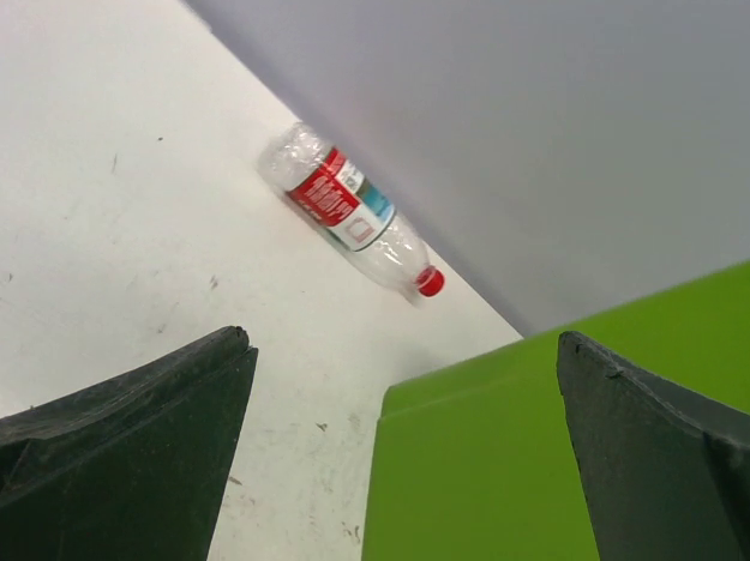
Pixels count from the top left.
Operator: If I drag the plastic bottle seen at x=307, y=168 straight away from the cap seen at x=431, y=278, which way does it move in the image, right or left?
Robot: left
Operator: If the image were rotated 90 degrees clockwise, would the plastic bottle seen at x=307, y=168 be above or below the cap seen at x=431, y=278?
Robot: above
